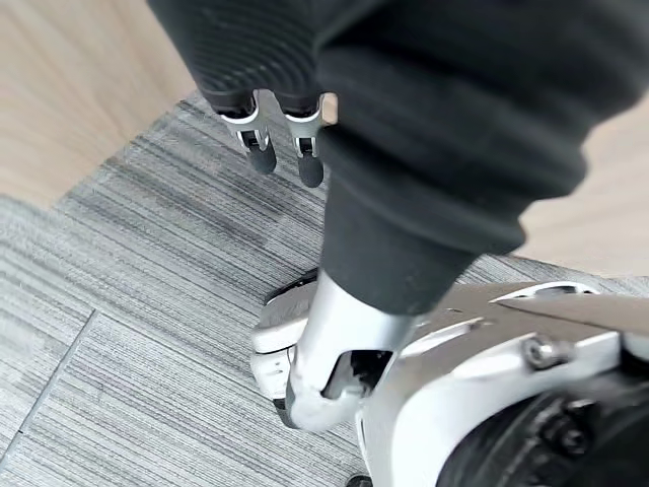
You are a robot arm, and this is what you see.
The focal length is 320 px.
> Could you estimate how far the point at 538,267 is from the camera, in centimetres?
about 65.2 cm
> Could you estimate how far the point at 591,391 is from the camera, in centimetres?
about 10.6 cm
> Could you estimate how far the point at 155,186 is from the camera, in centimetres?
about 58.5 cm
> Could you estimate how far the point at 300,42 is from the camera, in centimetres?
about 7.3 cm
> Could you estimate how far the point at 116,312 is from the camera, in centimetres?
about 55.3 cm
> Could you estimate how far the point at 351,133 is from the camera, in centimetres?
about 5.6 cm
